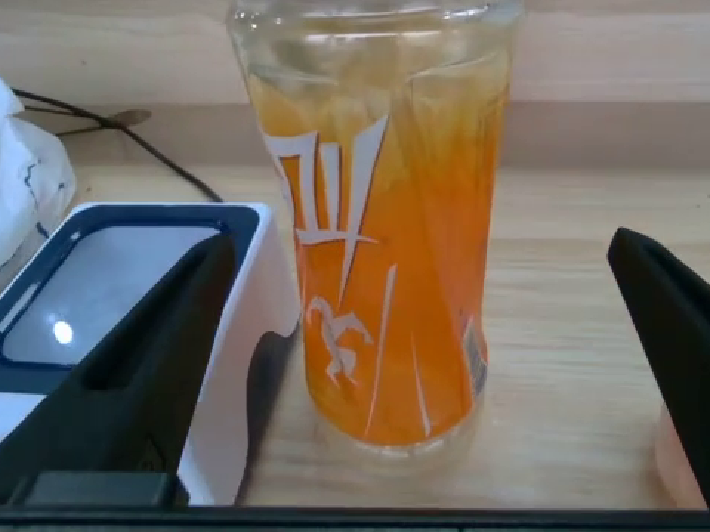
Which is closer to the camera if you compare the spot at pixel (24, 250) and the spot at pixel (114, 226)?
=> spot at pixel (114, 226)
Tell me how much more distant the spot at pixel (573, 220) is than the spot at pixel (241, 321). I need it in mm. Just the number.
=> 120
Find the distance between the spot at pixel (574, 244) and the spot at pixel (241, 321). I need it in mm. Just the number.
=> 201
